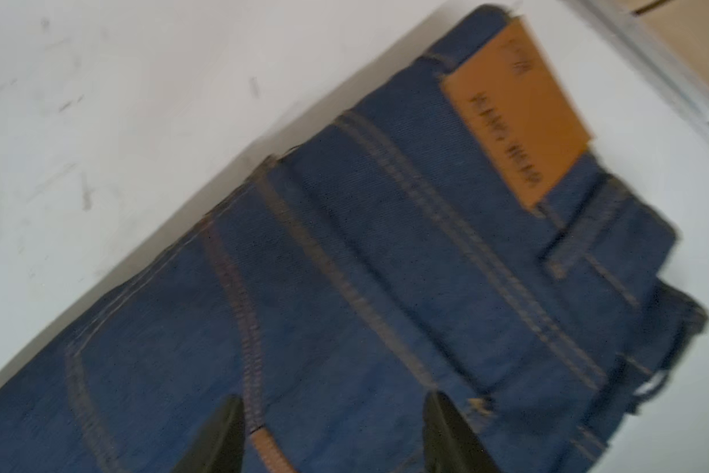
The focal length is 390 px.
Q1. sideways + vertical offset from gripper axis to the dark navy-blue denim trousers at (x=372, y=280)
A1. The in-plane displacement from the gripper axis to the dark navy-blue denim trousers at (x=372, y=280) amounts to 22 mm to the right and 31 mm down.

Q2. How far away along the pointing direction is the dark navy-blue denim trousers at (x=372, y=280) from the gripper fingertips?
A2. Along where the gripper points, the separation between its tips and the dark navy-blue denim trousers at (x=372, y=280) is 88 mm.

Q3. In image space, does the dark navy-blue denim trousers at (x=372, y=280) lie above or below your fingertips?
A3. The dark navy-blue denim trousers at (x=372, y=280) appears above the fingertips in the image.

